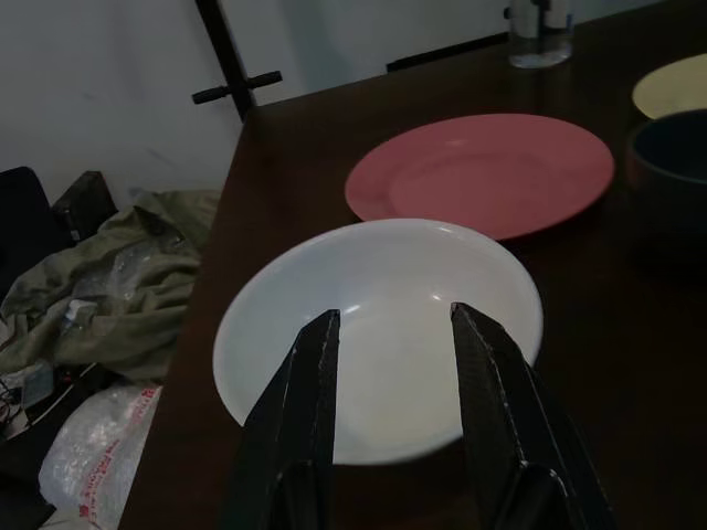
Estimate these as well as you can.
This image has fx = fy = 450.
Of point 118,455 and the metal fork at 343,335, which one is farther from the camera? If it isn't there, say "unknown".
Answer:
unknown
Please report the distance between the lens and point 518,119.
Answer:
around 43 cm
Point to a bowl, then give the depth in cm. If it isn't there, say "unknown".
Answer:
376,320, 27 cm
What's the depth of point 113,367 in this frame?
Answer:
around 89 cm
